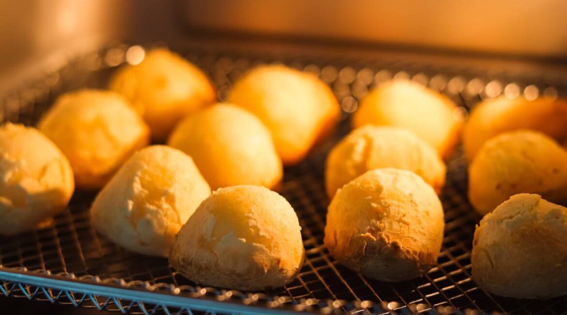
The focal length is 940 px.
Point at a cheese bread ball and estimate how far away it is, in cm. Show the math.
Pixel: (241, 241)
Edges: (172, 250), (300, 233)
Size in the image = √((300 - 172)² + (250 - 233)²) = 129 px
True size ≈ 4.8 cm
Depth = focal length × true size / size in the image = 940 × 4.8 / 129 = 35.0 cm
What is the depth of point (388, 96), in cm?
45.5
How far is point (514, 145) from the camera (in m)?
0.397
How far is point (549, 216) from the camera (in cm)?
34.5
